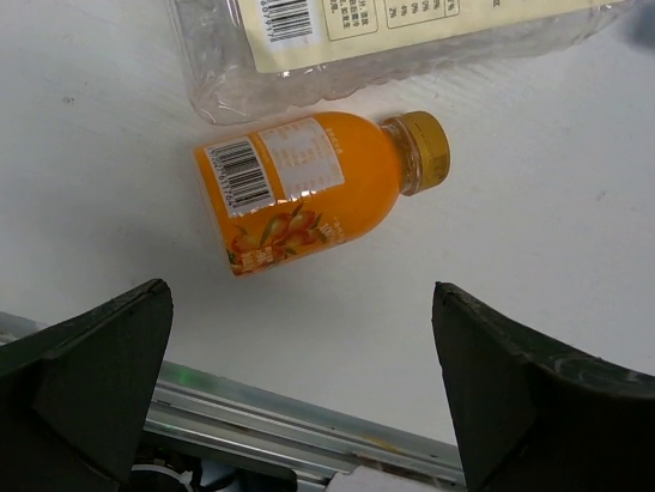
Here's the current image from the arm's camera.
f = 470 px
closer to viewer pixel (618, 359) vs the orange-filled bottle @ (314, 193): the orange-filled bottle @ (314, 193)
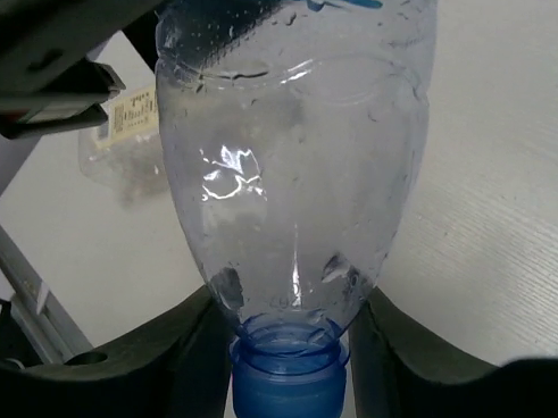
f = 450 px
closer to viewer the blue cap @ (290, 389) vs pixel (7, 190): the blue cap @ (290, 389)
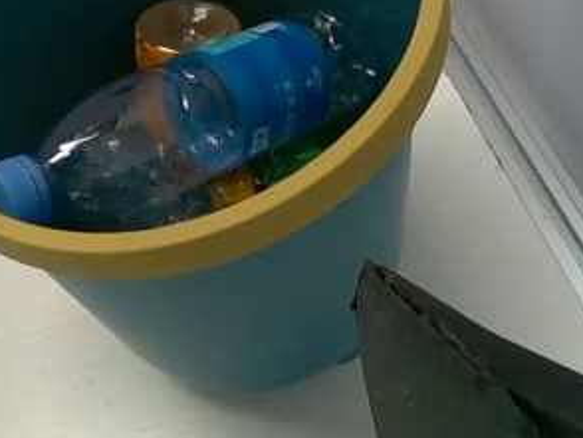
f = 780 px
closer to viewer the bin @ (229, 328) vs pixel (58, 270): pixel (58, 270)
